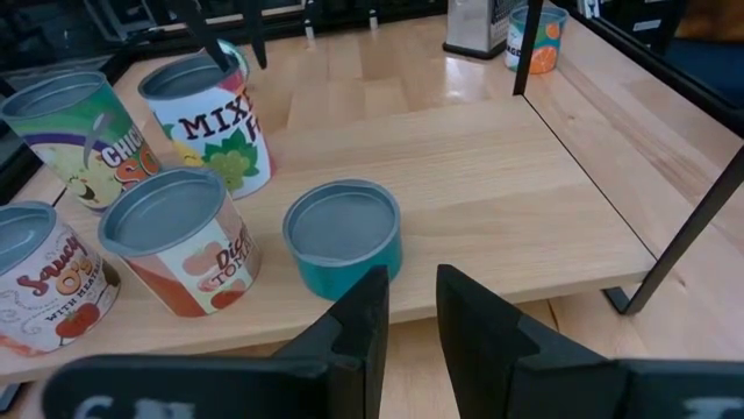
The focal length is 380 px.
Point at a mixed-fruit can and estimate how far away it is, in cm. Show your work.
Pixel: (215, 128)
Opposite edges: (180, 58), (259, 189)
Apparent size = sqrt((259 - 180)**2 + (189 - 58)**2) = 153 px
Physical size ~ 10.4 cm
Depth = focal length * physical size / apparent size = 380 * 10.4 / 153 = 25.8 cm
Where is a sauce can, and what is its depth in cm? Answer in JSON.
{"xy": [34, 285], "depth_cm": 18.2}
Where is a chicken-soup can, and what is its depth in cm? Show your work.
Pixel: (70, 133)
Opposite edges: (43, 161), (123, 108)
Apparent size = sqrt((123 - 43)**2 + (161 - 108)**2) = 96 px
Physical size ~ 6.0 cm
Depth = focal length * physical size / apparent size = 380 * 6.0 / 96 = 23.8 cm
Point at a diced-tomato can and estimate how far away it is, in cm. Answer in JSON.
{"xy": [180, 243], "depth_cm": 17.4}
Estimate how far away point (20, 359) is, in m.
0.20
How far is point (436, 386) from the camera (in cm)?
21.4
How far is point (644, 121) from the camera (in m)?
0.37
